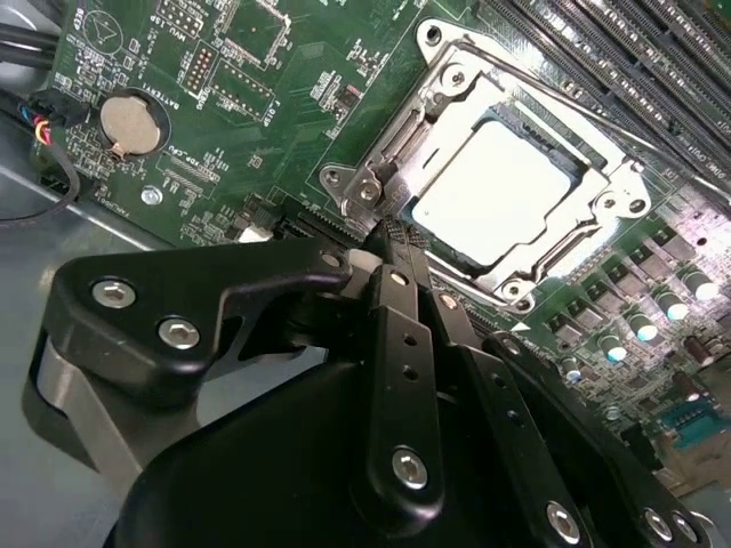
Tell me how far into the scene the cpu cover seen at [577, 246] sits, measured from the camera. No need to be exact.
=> 0.17m
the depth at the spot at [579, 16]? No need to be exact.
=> 0.13m
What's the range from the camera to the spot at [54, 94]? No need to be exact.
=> 0.15m
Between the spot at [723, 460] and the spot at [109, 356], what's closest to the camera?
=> The spot at [109, 356]
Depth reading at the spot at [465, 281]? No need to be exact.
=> 0.18m
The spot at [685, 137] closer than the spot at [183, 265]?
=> No
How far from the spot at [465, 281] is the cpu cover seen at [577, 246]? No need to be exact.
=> 0.04m
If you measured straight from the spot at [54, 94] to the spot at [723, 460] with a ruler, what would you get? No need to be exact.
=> 0.30m
